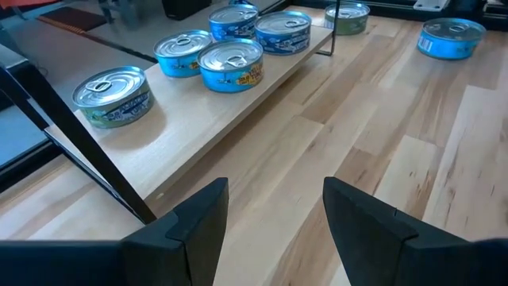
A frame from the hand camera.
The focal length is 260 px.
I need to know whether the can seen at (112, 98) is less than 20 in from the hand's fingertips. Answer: Yes
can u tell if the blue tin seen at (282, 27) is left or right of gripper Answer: right
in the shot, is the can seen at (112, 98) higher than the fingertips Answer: Yes.
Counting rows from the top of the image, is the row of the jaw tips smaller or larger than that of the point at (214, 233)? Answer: The row number is smaller for the jaw tips.
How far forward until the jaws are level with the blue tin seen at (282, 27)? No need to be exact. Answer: About 32 cm, forward only.
